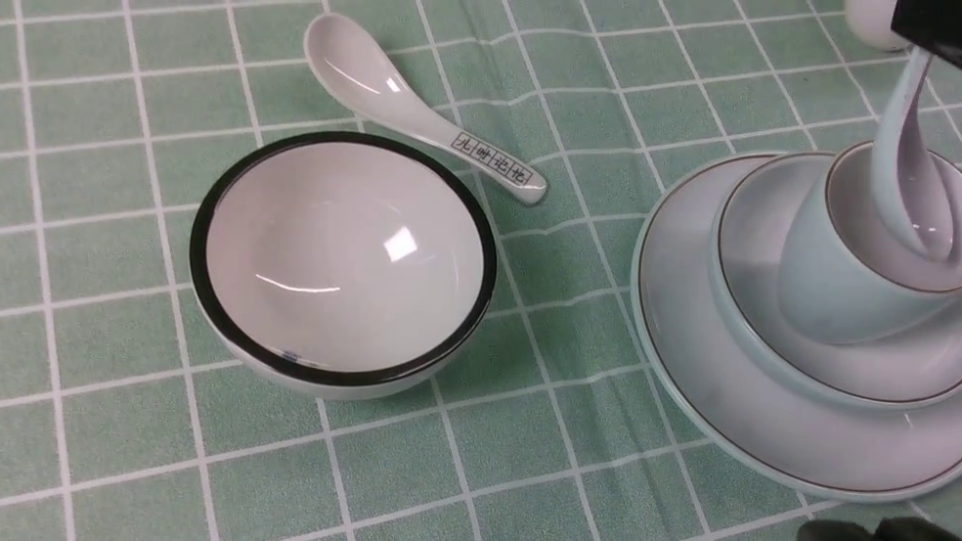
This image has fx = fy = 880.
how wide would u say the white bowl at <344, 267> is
4.4 inches.
